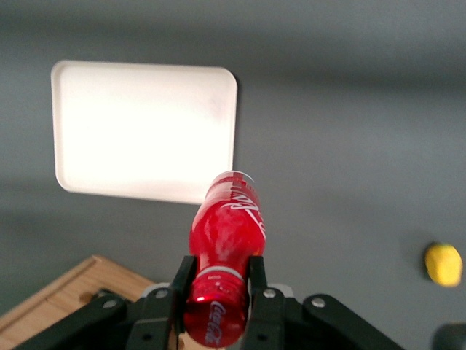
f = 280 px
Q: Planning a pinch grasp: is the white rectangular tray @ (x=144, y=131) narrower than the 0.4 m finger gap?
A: yes
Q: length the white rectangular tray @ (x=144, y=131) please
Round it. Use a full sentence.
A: The object referred to as the white rectangular tray @ (x=144, y=131) is roughly 0.39 m long.
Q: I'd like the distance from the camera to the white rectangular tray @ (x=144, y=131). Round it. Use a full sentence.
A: The camera sees the white rectangular tray @ (x=144, y=131) at a depth of 0.58 m.
